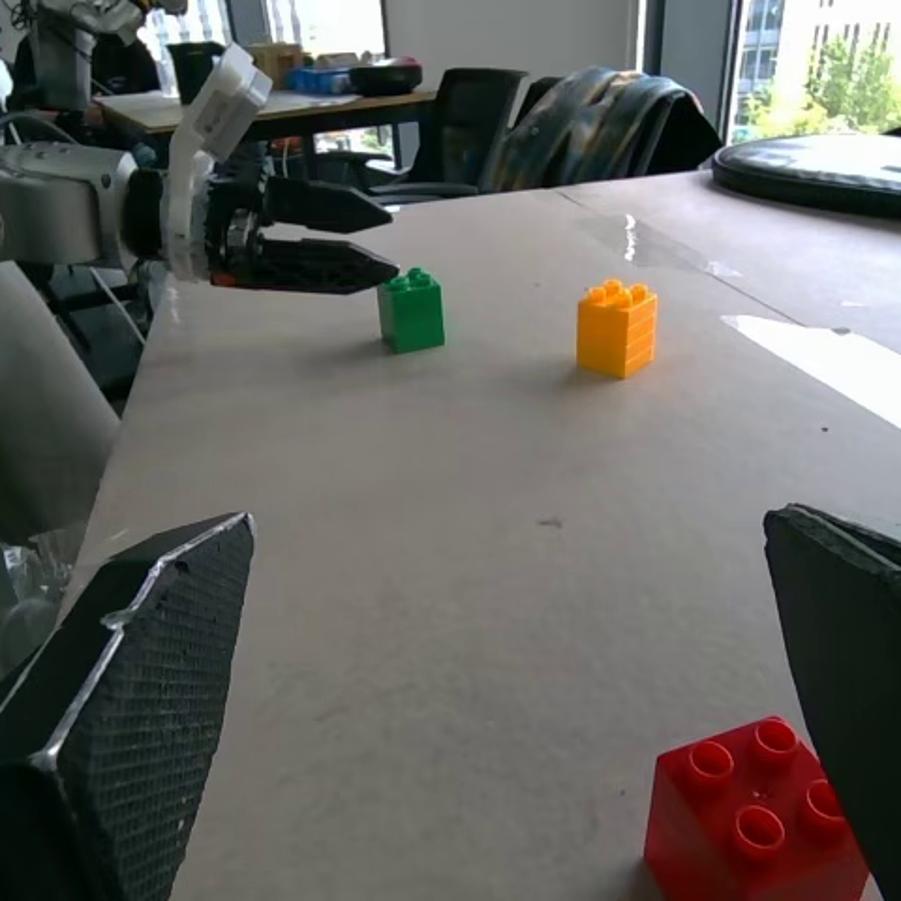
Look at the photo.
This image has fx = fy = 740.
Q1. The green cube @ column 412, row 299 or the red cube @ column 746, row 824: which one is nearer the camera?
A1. the red cube

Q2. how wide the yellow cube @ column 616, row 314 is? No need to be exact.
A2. about 4 centimetres

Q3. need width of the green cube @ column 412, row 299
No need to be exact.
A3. about 4 centimetres

